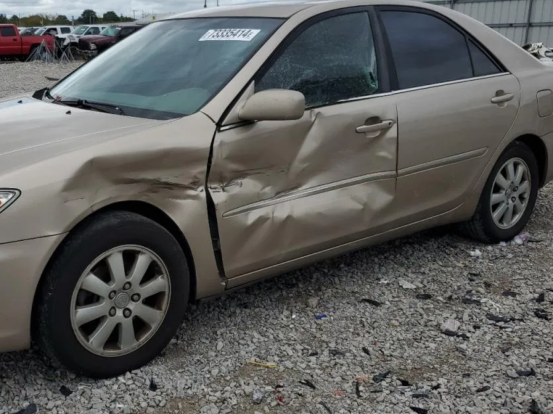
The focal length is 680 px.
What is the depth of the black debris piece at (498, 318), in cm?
348.2
